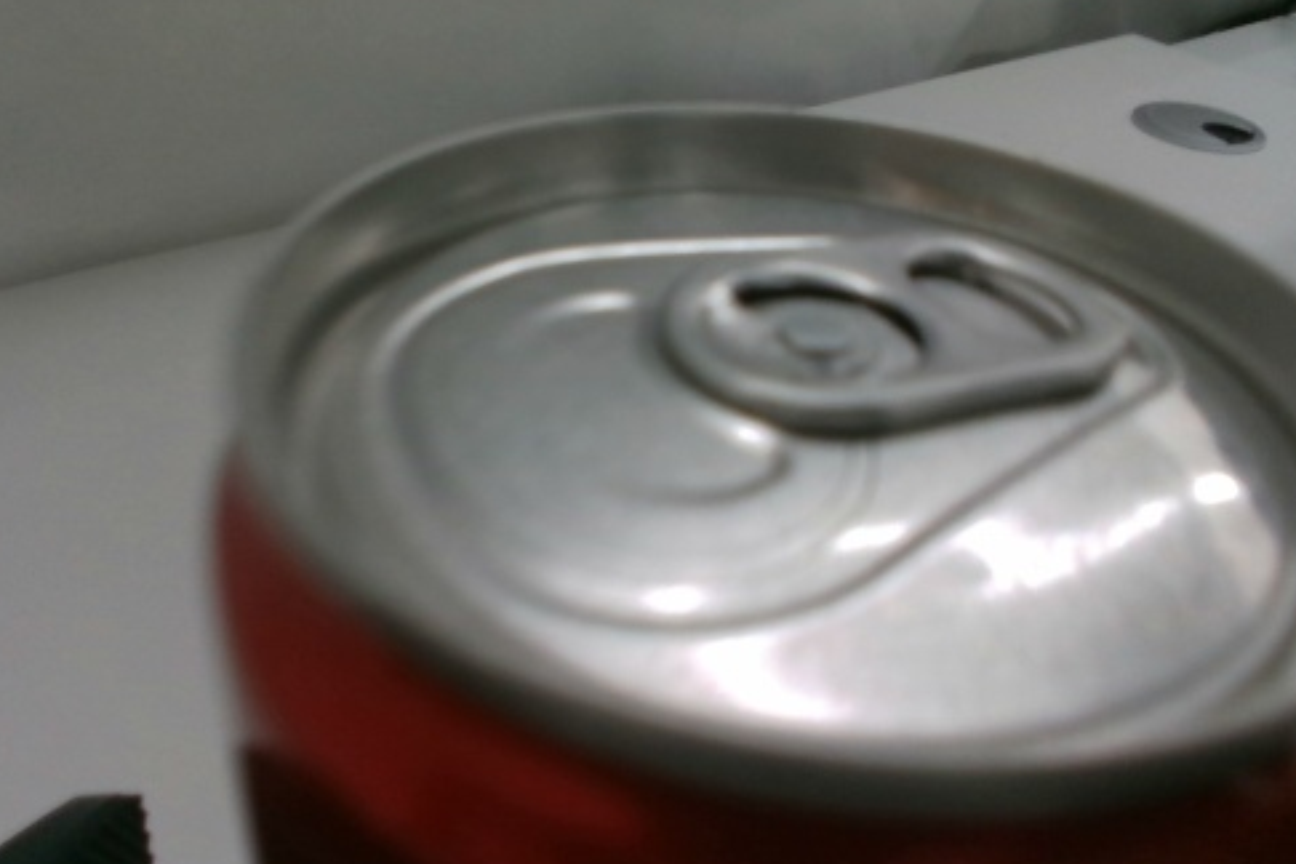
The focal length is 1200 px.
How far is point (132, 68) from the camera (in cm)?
30.6
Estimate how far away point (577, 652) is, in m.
0.215
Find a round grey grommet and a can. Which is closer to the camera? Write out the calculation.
Round grey grommet: at (1201, 126), depth ≈ 50.0 cm
Can: at (1006, 638), depth ≈ 22.8 cm
Comparison: 22.8 < 50.0
Answer: can
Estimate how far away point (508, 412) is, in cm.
26.3
